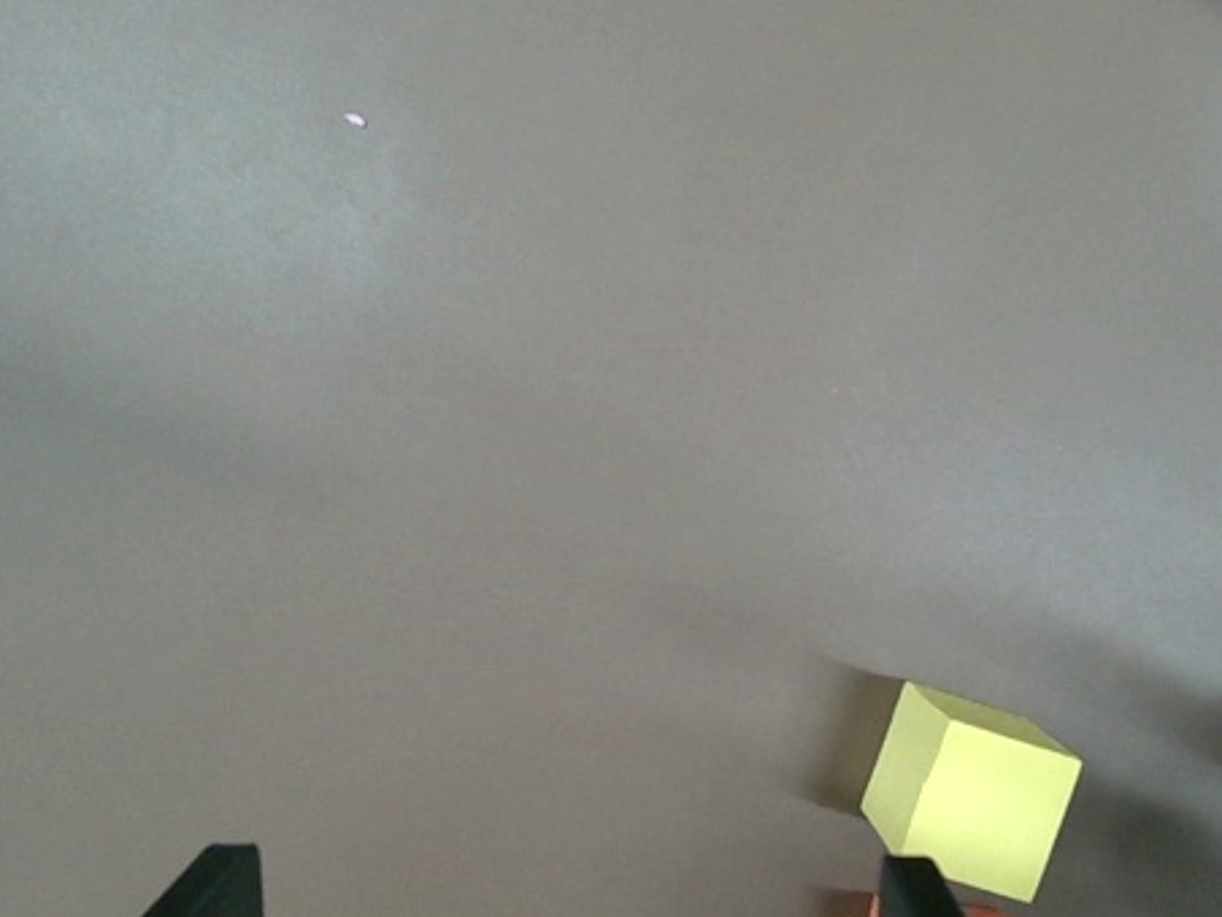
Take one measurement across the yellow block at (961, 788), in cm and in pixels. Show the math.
True span ≈ 7.7 cm
Endpoints: (880, 759), (1057, 824)
Span in the image = √((1057 - 880)² + (824 - 759)²) = 189 px
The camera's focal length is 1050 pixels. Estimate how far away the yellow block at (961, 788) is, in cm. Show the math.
Depth = focal length × true span / span in the image = 1050 × 7.7 / 189 = 42.8 cm
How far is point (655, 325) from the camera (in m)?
0.45
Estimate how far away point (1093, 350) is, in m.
0.47
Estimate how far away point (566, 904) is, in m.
0.48
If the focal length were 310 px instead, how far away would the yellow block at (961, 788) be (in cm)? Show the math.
Depth = focal length × true span / span in the image = 310 × 7.7 / 189 = 12.6 cm
